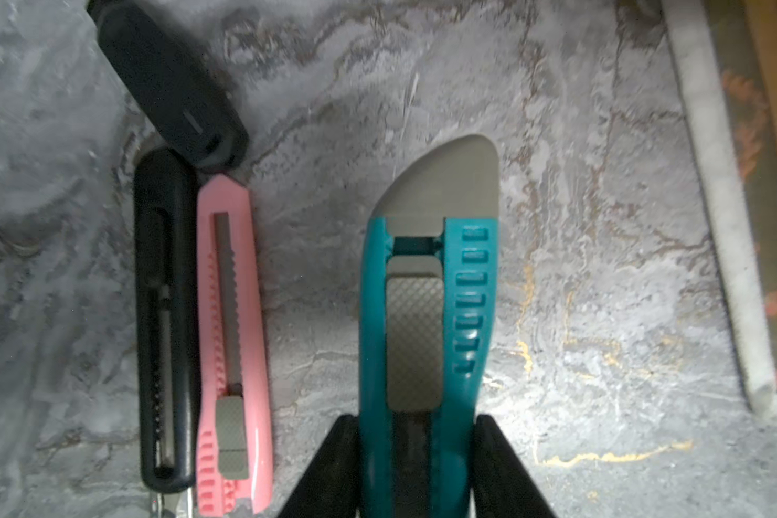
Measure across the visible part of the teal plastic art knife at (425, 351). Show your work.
Real size: about 2.9 cm
Opposite edges: (360, 349), (487, 353)
Size in pixels = sqrt((487 - 360)^2 + (353 - 349)^2) = 127 px
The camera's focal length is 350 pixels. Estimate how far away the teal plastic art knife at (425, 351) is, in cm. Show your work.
Depth = focal length * real size / size in pixels = 350 * 2.9 / 127 = 8.0 cm
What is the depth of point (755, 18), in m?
0.153
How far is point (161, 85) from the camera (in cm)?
15.7
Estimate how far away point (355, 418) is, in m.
0.091
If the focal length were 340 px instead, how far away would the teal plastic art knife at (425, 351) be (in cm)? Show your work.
Depth = focal length * real size / size in pixels = 340 * 2.9 / 127 = 7.8 cm
